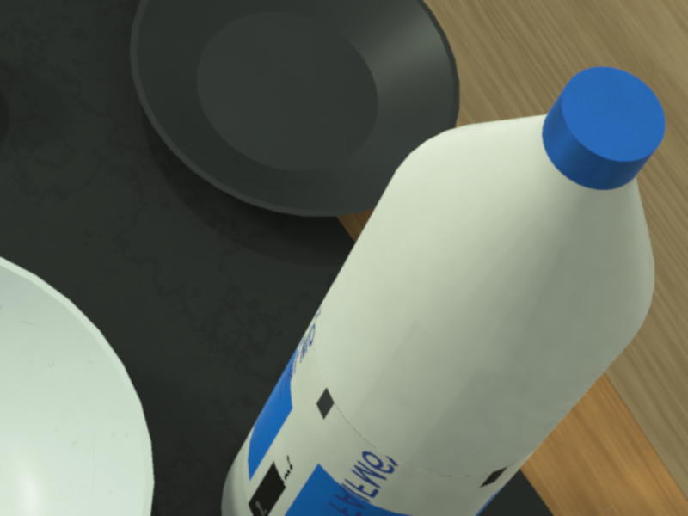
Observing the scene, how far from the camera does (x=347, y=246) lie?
0.883 m

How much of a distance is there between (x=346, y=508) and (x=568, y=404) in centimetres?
10.6

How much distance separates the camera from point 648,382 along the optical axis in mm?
1682

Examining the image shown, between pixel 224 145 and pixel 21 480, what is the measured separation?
0.179 meters

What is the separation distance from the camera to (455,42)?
179.2cm

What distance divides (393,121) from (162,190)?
0.362ft

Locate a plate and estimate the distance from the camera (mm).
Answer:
[295, 94], 907 mm

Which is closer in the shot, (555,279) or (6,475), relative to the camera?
(555,279)

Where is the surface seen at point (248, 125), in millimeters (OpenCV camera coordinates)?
(-42, -57, 893)

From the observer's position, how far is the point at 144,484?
75.1 cm

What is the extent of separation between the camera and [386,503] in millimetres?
695

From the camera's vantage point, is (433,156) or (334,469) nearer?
(433,156)

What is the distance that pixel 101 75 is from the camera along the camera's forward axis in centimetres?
89.1

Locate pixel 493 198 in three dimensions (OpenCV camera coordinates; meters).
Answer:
(0.042, -0.017, 0.582)

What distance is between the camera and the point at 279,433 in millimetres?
725

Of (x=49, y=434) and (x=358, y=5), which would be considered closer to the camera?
(x=49, y=434)

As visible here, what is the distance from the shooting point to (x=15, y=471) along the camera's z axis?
0.790m

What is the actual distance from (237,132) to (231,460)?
152mm
